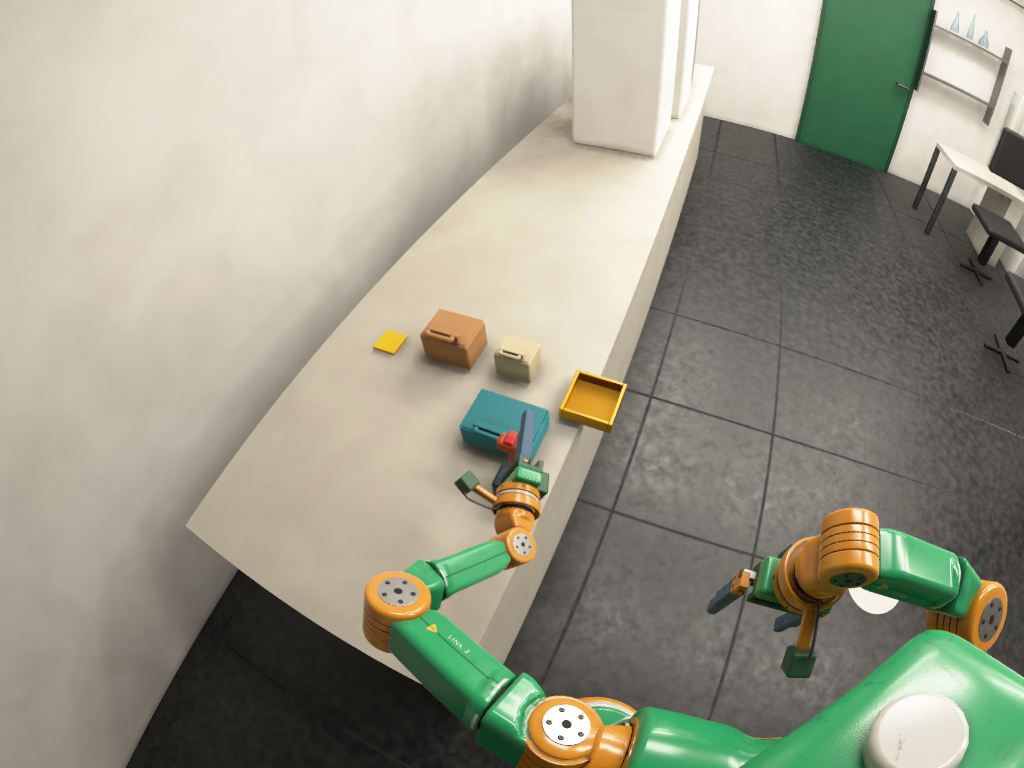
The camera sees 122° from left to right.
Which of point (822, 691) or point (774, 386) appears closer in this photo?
point (822, 691)

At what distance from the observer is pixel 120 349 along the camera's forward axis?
3.418 feet

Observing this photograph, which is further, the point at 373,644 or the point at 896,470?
the point at 896,470

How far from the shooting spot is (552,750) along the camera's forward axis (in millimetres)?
315

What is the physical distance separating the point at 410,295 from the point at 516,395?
1.587 ft

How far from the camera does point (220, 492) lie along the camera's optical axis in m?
0.978

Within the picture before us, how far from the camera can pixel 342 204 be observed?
175.1 centimetres

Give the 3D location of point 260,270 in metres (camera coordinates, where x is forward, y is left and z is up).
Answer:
(1.476, 0.867, 0.391)

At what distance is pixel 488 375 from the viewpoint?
1151 millimetres

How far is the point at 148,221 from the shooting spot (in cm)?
101.2

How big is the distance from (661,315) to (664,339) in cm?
17.9

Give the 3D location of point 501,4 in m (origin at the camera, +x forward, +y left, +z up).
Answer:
(2.201, 0.061, 2.207)

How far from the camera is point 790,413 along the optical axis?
2.032m

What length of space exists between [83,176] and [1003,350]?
4.666 meters

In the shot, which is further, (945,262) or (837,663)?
(945,262)

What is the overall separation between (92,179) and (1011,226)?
212.27 inches

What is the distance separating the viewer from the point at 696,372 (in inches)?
87.49

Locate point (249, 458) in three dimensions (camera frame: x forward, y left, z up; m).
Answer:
(1.035, 0.632, -0.179)

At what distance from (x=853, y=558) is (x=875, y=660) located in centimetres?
180.4

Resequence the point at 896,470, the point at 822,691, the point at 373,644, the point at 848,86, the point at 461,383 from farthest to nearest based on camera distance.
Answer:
the point at 848,86
the point at 896,470
the point at 822,691
the point at 461,383
the point at 373,644

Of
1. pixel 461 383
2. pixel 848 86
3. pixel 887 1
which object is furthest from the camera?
pixel 848 86

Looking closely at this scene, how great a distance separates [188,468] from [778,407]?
97.72 inches

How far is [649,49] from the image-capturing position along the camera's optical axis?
4.901ft
